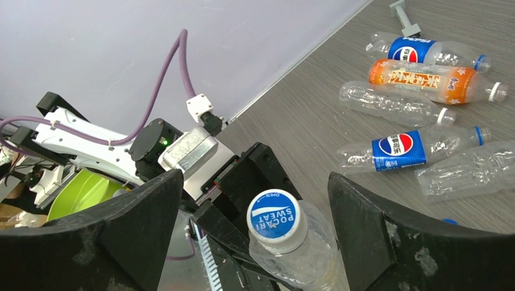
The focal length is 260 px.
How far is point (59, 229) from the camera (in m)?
0.064
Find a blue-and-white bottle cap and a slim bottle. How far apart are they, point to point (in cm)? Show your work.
Blue-and-white bottle cap: at (276, 216), depth ~ 13.7 cm
Slim bottle: at (451, 85), depth ~ 43.4 cm
Gap in the image plane ~ 34.2 cm
Depth gap = 43.4 - 13.7 = 29.7 cm
Straight-line distance = sqrt(gap in the image plane**2 + depth gap**2) = sqrt(34.2**2 + 29.7**2) = 45.3 cm
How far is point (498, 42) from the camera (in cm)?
48.6
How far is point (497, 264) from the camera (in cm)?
4.7
